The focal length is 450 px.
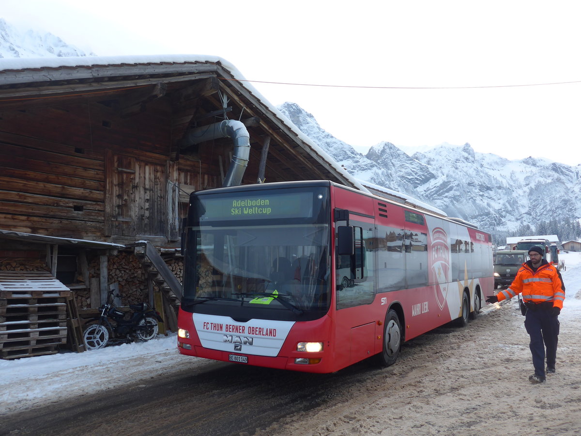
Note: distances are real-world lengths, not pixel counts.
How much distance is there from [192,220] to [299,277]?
1993 mm

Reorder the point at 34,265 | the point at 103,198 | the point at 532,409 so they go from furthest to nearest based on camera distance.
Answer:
the point at 103,198 → the point at 34,265 → the point at 532,409

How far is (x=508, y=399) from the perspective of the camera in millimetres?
5547

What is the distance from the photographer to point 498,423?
15.8ft

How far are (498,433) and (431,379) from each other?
6.56 ft

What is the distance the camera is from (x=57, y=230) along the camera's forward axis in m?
10.9

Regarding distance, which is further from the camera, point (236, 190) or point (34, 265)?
point (34, 265)

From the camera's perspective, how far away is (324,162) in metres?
15.1

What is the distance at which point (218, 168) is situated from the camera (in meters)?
15.1

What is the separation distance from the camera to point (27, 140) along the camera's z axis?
10.5 m

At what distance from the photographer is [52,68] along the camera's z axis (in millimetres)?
8336

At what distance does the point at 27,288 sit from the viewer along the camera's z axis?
28.3 ft

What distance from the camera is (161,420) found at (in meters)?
4.89

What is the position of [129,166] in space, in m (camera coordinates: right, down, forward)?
(-4.52, -1.45, 12.59)

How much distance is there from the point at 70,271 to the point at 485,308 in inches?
546

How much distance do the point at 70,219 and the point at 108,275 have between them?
5.65ft

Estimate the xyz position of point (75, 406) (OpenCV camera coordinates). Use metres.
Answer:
(-2.61, 2.28, 5.42)

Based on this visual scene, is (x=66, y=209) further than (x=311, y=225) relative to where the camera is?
Yes

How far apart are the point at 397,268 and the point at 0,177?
884 cm

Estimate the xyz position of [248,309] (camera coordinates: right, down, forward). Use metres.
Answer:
(-0.54, 1.18, 5.73)

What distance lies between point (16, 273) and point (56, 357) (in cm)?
221

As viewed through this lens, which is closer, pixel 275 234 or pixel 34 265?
pixel 275 234

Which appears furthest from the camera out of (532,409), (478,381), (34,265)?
(34,265)
